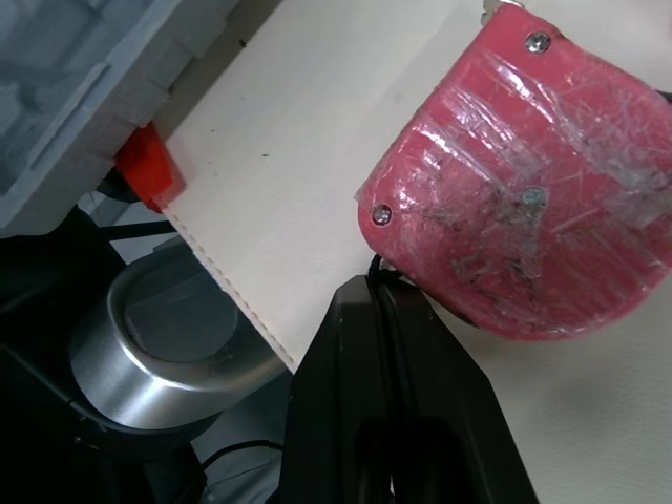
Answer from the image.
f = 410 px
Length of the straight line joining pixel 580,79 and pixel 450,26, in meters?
Estimated: 0.035 meters.
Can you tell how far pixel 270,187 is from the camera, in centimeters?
I'd estimate 10.9 centimeters.
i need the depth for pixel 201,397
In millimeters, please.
Somewhere near 223 millimeters.
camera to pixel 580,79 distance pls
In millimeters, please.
Roughly 74 millimeters.
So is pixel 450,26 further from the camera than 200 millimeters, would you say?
no
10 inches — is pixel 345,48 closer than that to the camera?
yes
